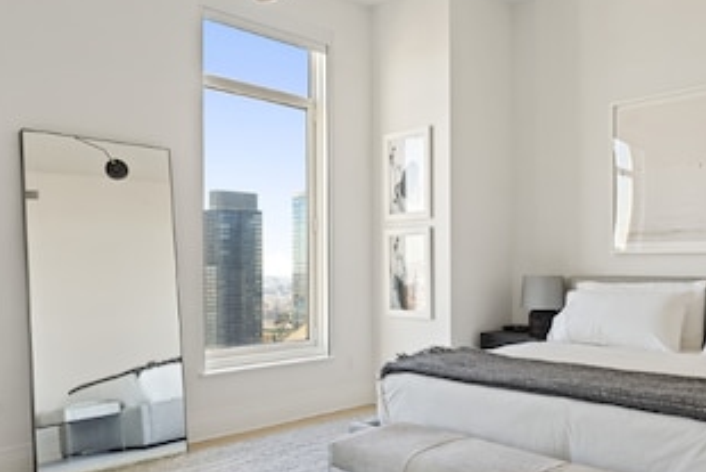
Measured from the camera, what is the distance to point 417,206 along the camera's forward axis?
4.80m

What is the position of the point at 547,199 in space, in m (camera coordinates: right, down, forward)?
(1.49, -0.27, 4.72)

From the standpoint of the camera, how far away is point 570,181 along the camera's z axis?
15.0 ft

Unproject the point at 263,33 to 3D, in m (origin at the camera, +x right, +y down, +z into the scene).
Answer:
(-0.61, -1.42, 4.72)

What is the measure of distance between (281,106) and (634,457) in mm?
3654

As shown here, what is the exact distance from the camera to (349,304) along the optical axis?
16.5 feet

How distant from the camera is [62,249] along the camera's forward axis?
3.73m

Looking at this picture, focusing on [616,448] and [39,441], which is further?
[39,441]

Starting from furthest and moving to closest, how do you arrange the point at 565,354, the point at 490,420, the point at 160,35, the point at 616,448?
1. the point at 160,35
2. the point at 565,354
3. the point at 490,420
4. the point at 616,448

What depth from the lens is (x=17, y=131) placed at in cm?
369

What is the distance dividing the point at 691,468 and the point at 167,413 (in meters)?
3.01

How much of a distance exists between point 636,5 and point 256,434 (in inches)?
152

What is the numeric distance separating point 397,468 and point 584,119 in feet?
10.5

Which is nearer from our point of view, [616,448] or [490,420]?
[616,448]

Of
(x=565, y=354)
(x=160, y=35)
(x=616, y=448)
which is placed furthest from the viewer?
(x=160, y=35)

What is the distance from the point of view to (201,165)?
14.3 feet

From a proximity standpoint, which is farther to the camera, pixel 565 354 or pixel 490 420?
pixel 565 354

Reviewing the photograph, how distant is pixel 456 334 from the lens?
4.54m

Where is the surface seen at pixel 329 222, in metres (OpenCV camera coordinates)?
(-0.16, -0.09, 4.96)

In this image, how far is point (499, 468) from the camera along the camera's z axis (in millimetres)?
2042

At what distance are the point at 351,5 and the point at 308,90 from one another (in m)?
0.77

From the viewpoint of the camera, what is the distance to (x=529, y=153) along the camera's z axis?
487 centimetres

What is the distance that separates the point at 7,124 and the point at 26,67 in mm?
328
